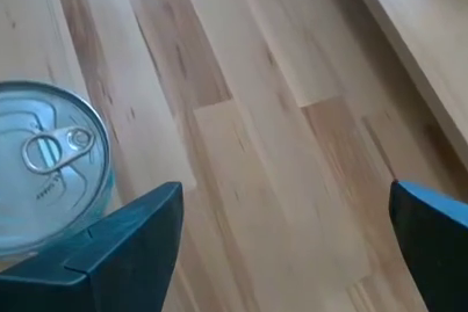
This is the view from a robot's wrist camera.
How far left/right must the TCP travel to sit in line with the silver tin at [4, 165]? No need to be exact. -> left 5 in
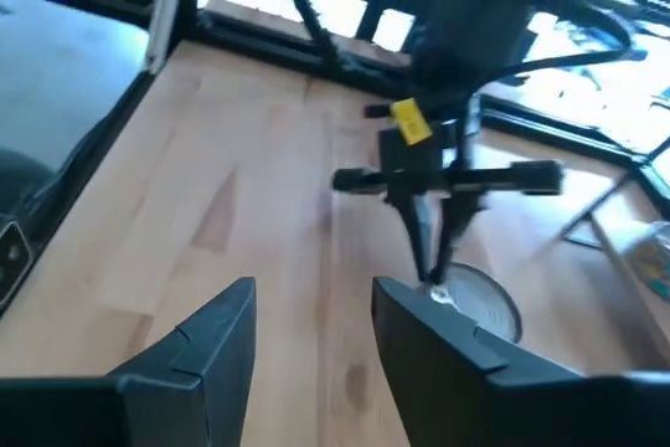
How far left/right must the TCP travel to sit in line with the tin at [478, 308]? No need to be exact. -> right 7 in
